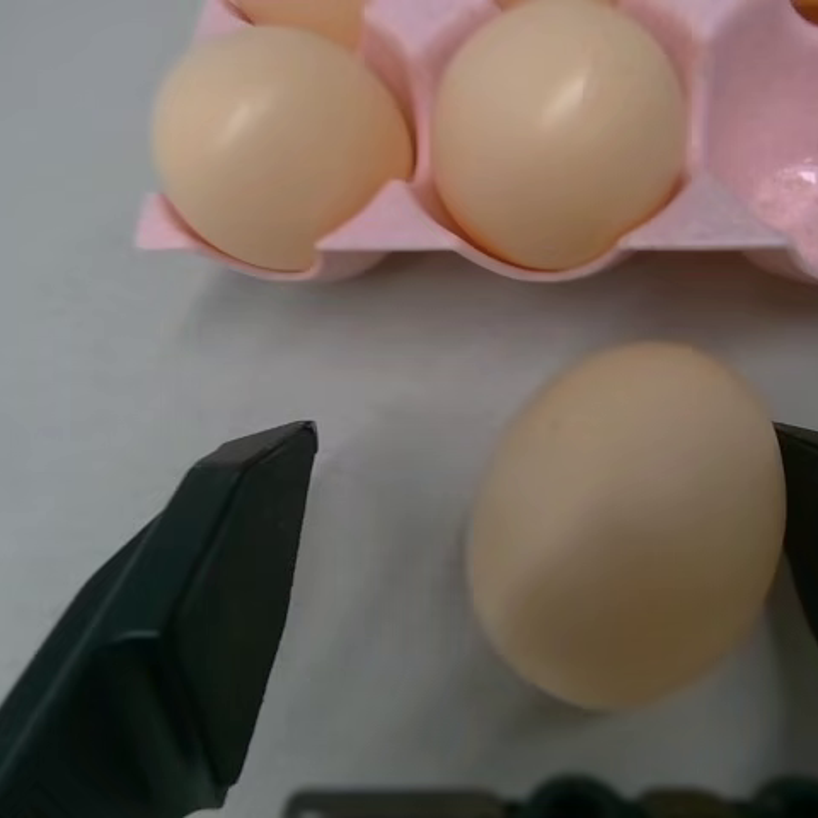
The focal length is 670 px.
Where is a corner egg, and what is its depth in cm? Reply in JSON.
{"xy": [559, 120], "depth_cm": 8.2}
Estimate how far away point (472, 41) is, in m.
0.09
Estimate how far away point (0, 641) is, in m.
0.11
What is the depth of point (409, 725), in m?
0.09
